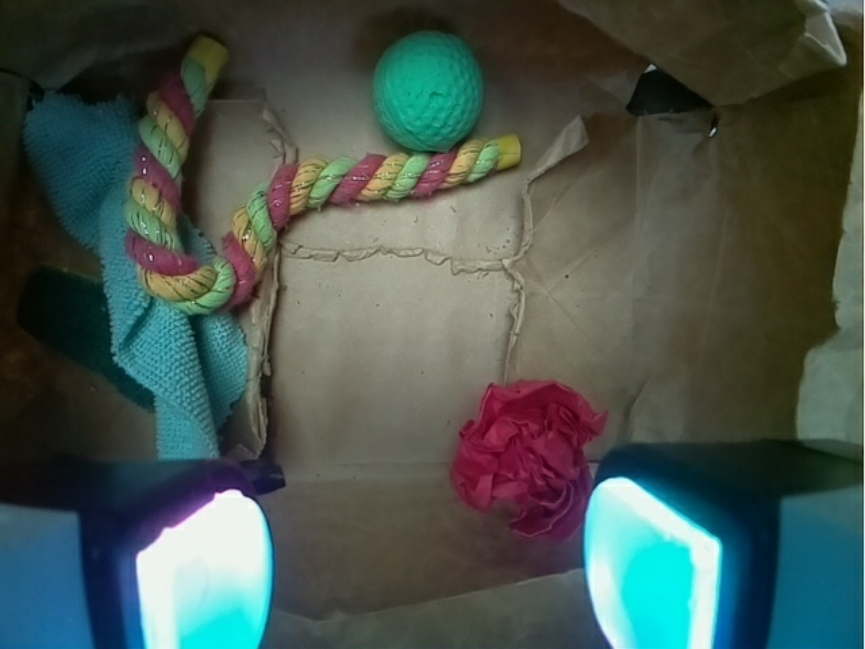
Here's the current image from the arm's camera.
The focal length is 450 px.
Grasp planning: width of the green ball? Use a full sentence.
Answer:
The real width of the green ball is roughly 0.042 m.
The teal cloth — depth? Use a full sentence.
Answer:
From where the picture was taken, the teal cloth is about 0.154 m away.
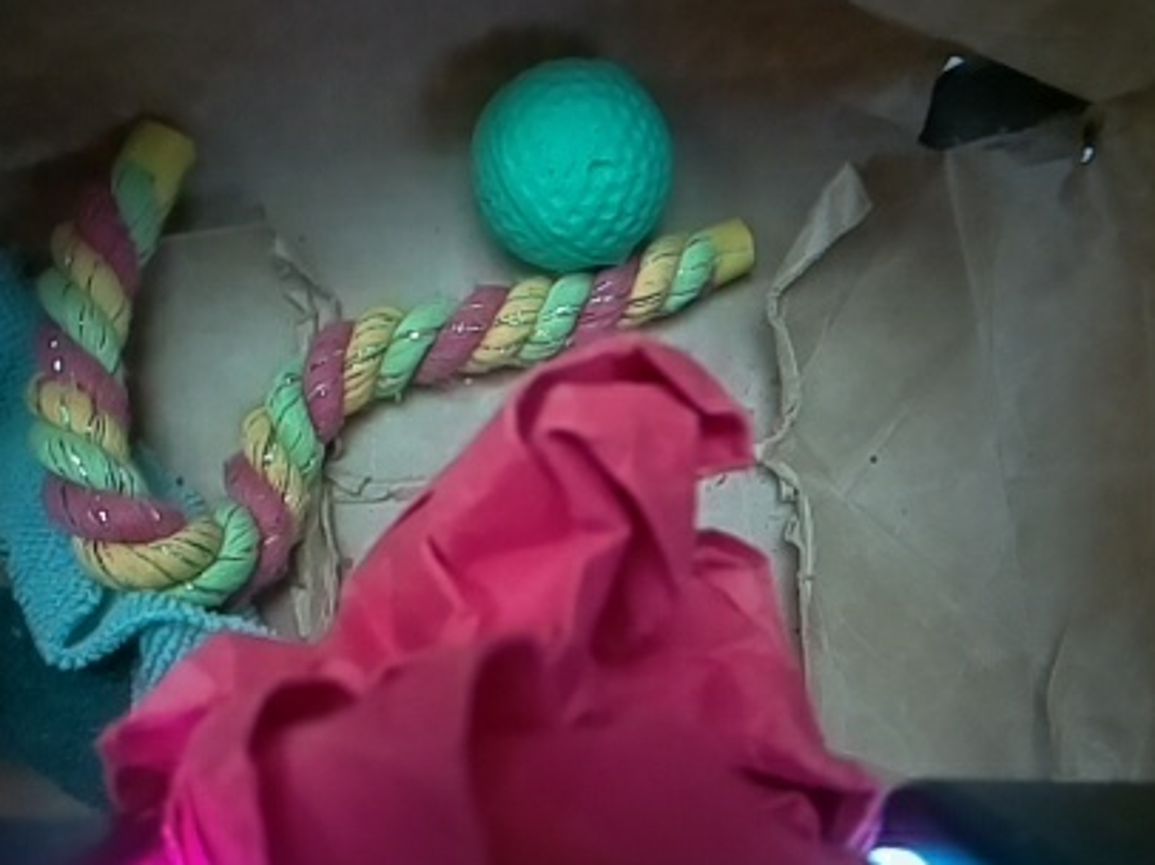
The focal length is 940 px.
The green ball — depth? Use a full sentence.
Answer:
From where the picture was taken, the green ball is about 0.187 m away.
